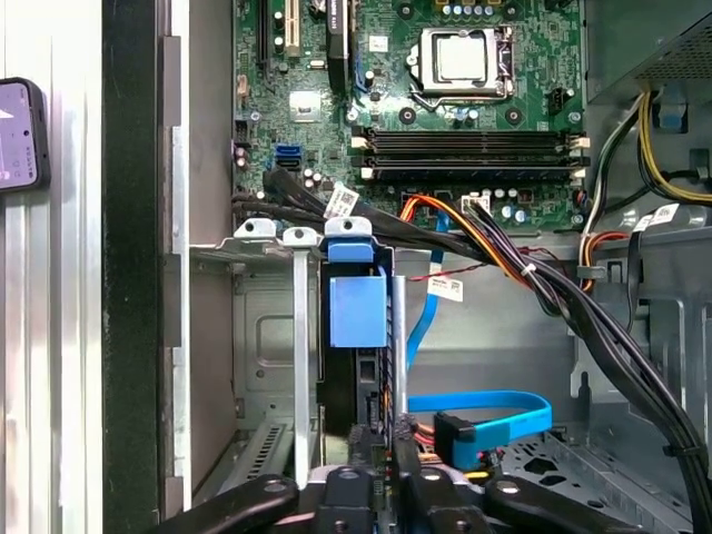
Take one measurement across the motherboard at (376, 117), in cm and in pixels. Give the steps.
Physical size ≈ 24.2 cm
Edge pixels: (235, 117), (583, 117)
Size in the image = 583 − 235 = 348 px
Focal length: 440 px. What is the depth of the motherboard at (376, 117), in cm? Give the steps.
Depth = focal length × physical size ÷ size in the image = 440 × 24.2 ÷ 348 = 30.6 cm
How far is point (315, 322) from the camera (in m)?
0.169
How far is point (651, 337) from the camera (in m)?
0.307
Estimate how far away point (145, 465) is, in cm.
14.4
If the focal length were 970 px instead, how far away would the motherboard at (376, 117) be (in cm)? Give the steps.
Depth = focal length × physical size ÷ size in the image = 970 × 24.2 ÷ 348 = 67.5 cm
